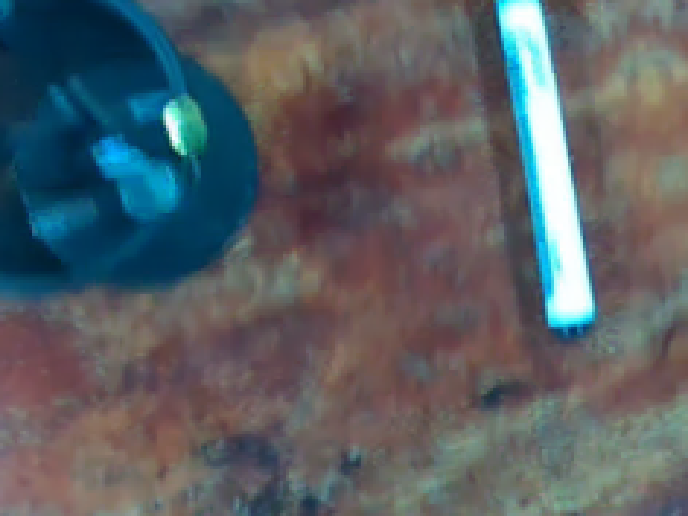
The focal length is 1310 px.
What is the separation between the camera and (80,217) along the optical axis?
1.401ft

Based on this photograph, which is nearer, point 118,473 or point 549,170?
point 549,170

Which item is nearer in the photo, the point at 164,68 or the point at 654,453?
the point at 164,68

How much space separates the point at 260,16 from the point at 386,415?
0.483 feet

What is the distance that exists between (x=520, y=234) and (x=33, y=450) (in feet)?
0.609

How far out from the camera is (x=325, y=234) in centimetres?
46.7

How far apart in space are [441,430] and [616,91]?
133mm

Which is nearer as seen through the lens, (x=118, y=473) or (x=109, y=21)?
(x=109, y=21)

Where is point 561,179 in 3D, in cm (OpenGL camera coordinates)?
(7.3, 2.7, -44.2)

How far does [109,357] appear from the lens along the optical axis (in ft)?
1.572

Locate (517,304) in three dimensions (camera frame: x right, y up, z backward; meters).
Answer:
(0.060, -0.016, -0.454)

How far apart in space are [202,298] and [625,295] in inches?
5.83

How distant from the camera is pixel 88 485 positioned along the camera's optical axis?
479mm

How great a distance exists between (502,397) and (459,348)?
0.075 feet

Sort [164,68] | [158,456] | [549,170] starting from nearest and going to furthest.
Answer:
[164,68] < [549,170] < [158,456]

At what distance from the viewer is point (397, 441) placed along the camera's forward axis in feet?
1.509

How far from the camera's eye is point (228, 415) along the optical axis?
1.545 ft

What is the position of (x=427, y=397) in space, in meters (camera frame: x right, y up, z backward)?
(0.029, -0.049, -0.459)

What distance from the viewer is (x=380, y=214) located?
1.523 ft

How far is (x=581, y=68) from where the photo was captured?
0.453m

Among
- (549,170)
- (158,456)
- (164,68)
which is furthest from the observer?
(158,456)

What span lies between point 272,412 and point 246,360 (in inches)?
0.81

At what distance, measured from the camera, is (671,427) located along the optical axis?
443 mm
